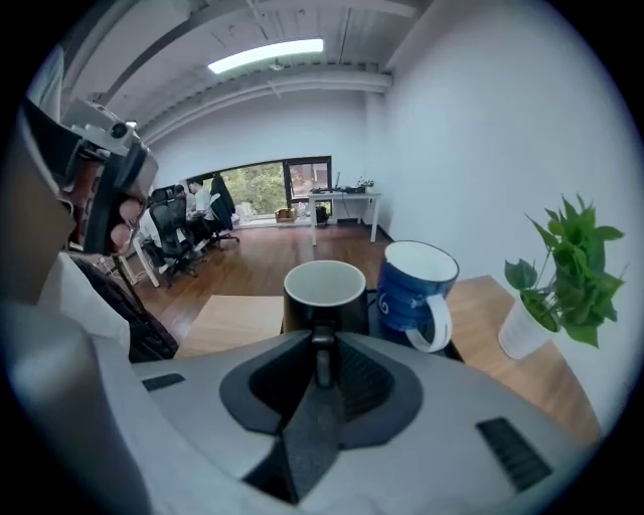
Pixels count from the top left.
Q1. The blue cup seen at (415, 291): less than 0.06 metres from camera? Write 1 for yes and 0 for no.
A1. 0

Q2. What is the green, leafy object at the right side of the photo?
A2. A potted plant

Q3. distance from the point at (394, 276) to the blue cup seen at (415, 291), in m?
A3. My estimate is 0.02 metres.

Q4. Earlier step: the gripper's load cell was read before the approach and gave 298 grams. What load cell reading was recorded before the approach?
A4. 298 grams

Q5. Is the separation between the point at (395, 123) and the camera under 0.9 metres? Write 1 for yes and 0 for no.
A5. 0

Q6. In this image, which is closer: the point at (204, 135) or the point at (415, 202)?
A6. The point at (415, 202) is closer to the camera.

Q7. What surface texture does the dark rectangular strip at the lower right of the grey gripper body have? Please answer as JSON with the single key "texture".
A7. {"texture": "ridged"}

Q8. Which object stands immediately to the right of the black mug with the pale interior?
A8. A blue mug with a white handle stands immediately to the right of the black mug.

